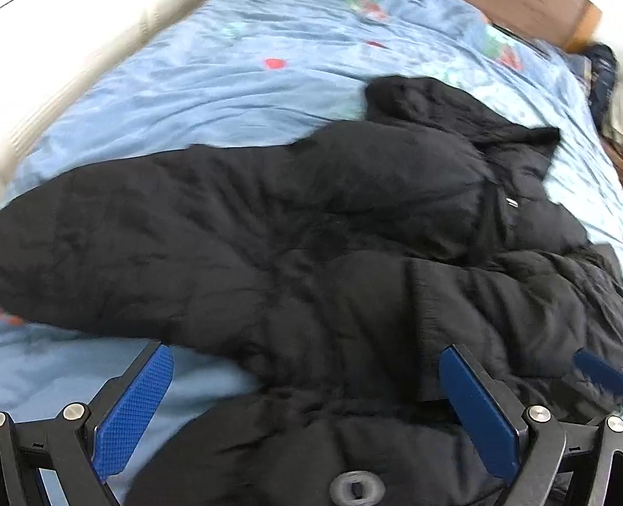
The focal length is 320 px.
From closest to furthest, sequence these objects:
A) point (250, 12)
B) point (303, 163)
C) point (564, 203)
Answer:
point (303, 163), point (564, 203), point (250, 12)

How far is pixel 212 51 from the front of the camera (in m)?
0.504

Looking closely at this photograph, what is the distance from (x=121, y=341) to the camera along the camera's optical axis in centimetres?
23.6

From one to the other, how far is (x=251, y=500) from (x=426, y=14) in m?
1.243

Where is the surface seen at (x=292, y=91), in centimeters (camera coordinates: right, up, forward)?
(-3.0, 25.6, 45.7)

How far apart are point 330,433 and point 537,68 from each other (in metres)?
1.287

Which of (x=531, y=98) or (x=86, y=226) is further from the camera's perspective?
(x=531, y=98)

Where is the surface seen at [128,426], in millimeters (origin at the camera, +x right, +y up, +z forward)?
(-53, -51, 71)

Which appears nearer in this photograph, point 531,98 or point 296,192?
point 296,192

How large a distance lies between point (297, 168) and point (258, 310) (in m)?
0.142

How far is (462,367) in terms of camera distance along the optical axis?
0.092m

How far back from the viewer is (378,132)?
30.1 centimetres

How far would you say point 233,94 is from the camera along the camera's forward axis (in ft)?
1.419

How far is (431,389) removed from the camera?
199mm

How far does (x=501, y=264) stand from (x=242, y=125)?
1.176 ft

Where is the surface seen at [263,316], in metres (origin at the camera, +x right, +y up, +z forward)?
(-0.039, -0.051, 0.250)

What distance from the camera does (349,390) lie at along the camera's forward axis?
0.727 ft

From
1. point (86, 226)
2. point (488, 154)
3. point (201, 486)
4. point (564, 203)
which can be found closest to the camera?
point (201, 486)

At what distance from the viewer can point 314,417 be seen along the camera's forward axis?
0.191 meters

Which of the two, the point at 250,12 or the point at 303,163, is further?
the point at 250,12

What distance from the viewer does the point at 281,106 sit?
43.4cm

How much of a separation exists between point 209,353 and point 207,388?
0.031 meters

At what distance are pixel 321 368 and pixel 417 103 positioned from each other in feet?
1.331
